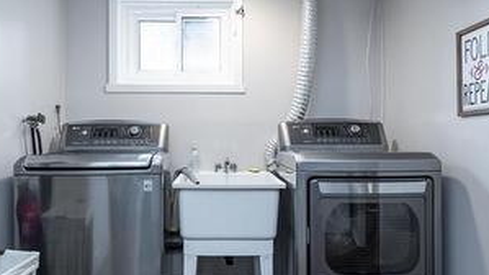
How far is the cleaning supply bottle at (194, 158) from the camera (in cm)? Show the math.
Endpoints: (195, 142), (192, 171)
Physical size ≈ 20.1 cm
Size in the image = √((195 - 192)² + (171 - 142)²) = 29 px
Focal length ≈ 400 px
Distance = focal length × physical size / size in the image = 400 × 20.1 / 29 = 277.2 cm
